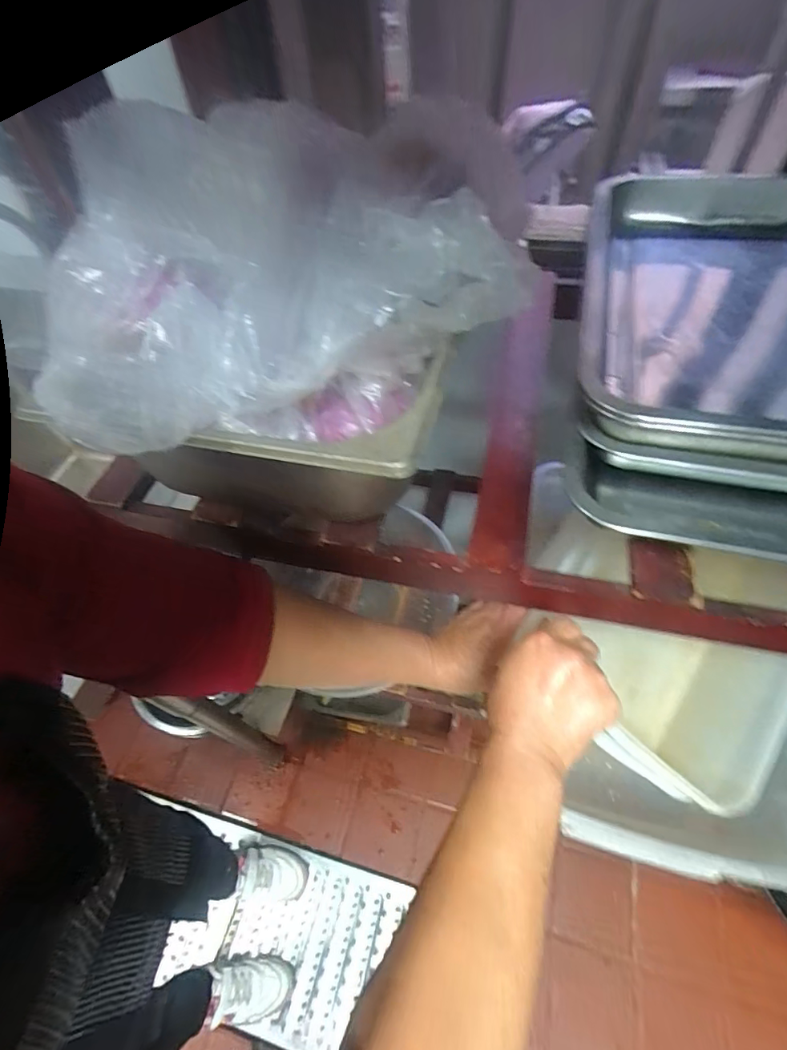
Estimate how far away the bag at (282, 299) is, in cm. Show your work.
Opposite edges: (49, 277), (533, 277)
Real size ≈ 29.8 cm
Size in the image = 533 - 49 = 484 px
Focal length ≈ 460 px
Distance = focal length × real size / size in the image = 460 × 29.8 / 484 = 28.3 cm
